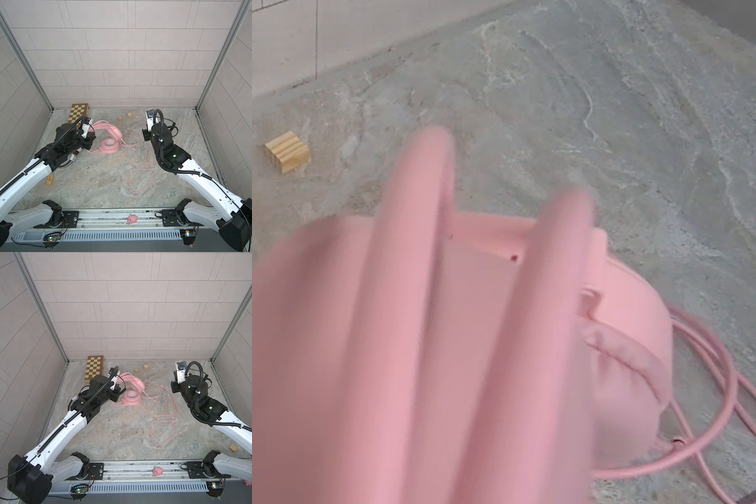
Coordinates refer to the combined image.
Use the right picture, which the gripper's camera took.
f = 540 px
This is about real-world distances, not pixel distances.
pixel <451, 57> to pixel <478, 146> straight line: 0.13 metres
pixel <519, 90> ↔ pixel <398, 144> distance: 0.15 metres
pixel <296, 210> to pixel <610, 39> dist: 0.41 metres
